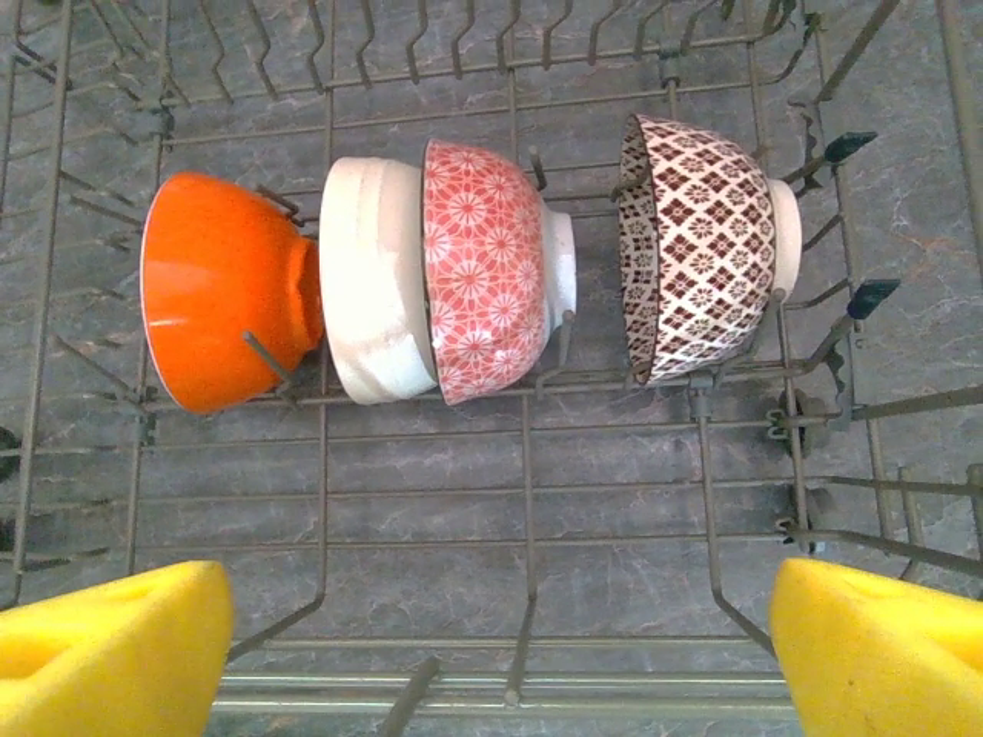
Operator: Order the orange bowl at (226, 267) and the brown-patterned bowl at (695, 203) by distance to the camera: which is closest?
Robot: The brown-patterned bowl is closest.
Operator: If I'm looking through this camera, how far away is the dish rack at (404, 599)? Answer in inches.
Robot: That's 13.1 inches.
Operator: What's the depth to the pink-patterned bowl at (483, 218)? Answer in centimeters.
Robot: It's about 22.1 centimeters away.
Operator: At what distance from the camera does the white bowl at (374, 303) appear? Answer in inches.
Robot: Approximately 9.1 inches.
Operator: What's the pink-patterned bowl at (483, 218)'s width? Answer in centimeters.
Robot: Something like 4.6 centimeters.
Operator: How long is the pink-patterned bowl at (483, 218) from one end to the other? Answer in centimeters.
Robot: It measures roughly 9.9 centimeters.
